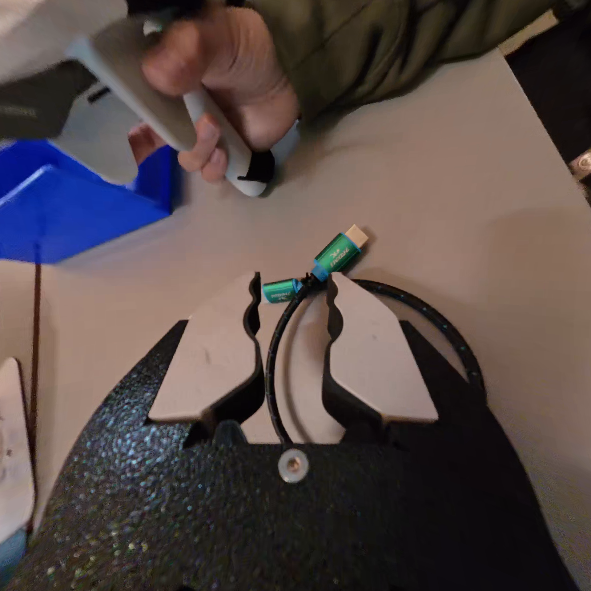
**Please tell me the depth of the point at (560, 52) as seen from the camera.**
It's 158 mm away.

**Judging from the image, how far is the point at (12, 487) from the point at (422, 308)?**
Best guess: 543 mm.

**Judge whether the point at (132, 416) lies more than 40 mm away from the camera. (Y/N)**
Y

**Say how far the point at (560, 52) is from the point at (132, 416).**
295 mm or so.

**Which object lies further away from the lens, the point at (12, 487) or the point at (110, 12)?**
Probably the point at (12, 487).

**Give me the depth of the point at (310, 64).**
153 mm, roughly.

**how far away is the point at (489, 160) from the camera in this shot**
About 148 mm from the camera.

